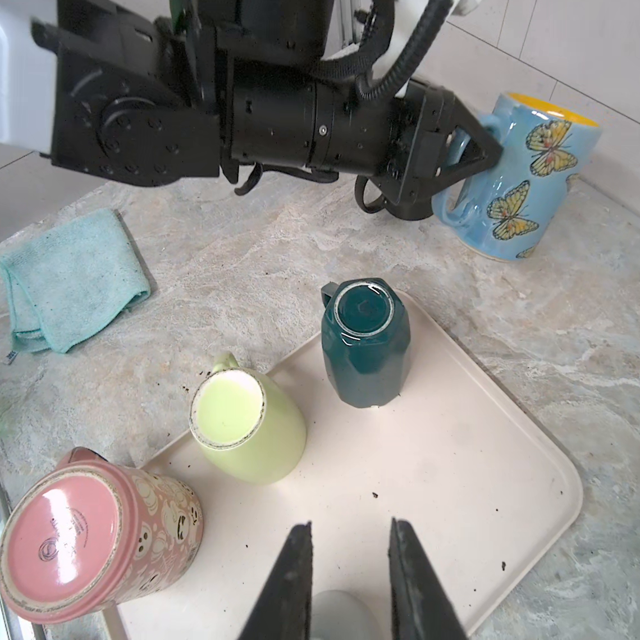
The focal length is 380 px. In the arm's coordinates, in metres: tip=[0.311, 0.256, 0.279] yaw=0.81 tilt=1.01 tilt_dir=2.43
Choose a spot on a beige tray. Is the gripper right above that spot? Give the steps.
Beige tray: at (443, 461)
Where the gripper would land: (366, 566)
Error right in the image ≈ 0.073 m
Error up in the image ≈ 0.077 m
Image right, in the arm's axes = (cos(yaw), sin(yaw)) = (cos(0.81), sin(0.81)) = (0.689, 0.724)
Image up, in the arm's axes = (-sin(yaw), cos(yaw)) = (-0.724, 0.689)
Move = error right × image right + error up × image up = 0.073 × (0.689, 0.724) + 0.077 × (-0.724, 0.689) = (-0.005, 0.106) m
Target = tip + move = (0.311, 0.256) + (-0.005, 0.106) = (0.306, 0.362) m
Distance to move = √((-0.005)² + 0.106²) = 0.106 m
Lined up (within 0.02 m)? 0.106 ≥ 0.02, so no
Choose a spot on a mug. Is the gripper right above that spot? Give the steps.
Mug: at (530, 181)
Where the gripper would land: (366, 566)
Error right in the image ≈ 0.139 m
Error up in the image ≈ 0.240 m
Image right, in the arm's axes = (cos(yaw), sin(yaw)) = (cos(0.81), sin(0.81)) = (0.689, 0.724)
Image up, in the arm's axes = (-sin(yaw), cos(yaw)) = (-0.724, 0.689)
Move = error right × image right + error up × image up = 0.139 × (0.689, 0.724) + 0.240 × (-0.724, 0.689) = (-0.078, 0.266) m
Target = tip + move = (0.311, 0.256) + (-0.078, 0.266) = (0.233, 0.522) m
Distance to move = √((-0.078)² + 0.266²) = 0.277 m
Lined up (within 0.02 m)? 0.277 ≥ 0.02, so no
